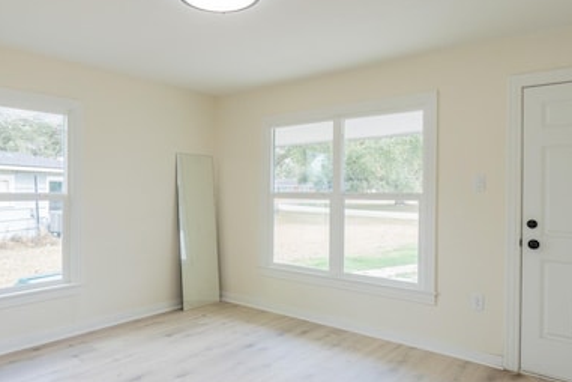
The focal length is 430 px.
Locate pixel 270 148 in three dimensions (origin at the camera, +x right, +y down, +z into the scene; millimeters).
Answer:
(-193, -482, 4846)

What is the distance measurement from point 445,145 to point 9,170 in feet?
12.0

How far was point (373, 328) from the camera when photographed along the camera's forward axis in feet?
13.4

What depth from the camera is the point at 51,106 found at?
361 cm

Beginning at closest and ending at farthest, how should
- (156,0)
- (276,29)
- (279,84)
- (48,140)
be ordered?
(156,0) < (276,29) < (48,140) < (279,84)

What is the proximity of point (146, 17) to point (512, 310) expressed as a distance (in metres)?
3.38

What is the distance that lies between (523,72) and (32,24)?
3578 millimetres

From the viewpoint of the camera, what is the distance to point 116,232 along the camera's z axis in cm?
417

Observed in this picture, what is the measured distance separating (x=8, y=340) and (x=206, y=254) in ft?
7.29

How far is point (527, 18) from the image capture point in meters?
3.08

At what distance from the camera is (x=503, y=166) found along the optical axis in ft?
11.4

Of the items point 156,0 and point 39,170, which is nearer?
point 156,0

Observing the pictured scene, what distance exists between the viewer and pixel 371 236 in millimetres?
4189

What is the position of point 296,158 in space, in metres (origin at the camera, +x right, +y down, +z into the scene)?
(0.09, -0.35, 4.71)

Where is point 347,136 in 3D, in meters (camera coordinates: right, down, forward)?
(0.58, -0.54, 4.33)

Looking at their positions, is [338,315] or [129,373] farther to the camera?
[338,315]

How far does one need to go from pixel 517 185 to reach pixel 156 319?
344 cm

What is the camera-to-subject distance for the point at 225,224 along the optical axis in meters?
5.19

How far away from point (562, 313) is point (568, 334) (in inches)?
5.6

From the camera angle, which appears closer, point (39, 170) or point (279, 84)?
point (39, 170)

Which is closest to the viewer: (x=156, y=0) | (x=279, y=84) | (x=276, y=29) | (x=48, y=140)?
(x=156, y=0)

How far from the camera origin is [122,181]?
4.23m

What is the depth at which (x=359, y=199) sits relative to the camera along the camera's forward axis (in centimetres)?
425
